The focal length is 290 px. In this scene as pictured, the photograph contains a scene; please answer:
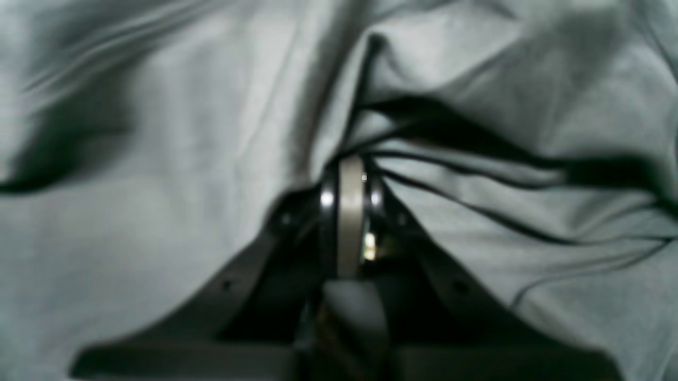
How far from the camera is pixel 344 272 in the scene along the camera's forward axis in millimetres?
106

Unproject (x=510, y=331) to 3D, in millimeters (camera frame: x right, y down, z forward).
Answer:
(31, 26, 54)

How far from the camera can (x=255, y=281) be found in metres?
0.064

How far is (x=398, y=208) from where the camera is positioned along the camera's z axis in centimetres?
9.4

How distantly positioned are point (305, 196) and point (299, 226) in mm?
17

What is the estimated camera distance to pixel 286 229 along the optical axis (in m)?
0.083

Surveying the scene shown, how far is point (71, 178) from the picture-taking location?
135 millimetres

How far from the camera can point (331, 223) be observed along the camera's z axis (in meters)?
0.099

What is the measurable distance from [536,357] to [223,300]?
55 millimetres

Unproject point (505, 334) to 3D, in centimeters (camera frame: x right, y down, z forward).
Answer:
(3.0, 2.7, 5.4)

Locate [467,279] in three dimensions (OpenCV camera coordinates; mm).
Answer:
(29, 20, 67)

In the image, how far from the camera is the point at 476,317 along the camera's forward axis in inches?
2.25

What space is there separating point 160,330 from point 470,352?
0.052 meters

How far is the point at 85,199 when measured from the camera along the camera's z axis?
0.442ft

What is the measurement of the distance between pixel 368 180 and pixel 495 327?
5.9cm

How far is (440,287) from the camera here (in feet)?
0.210
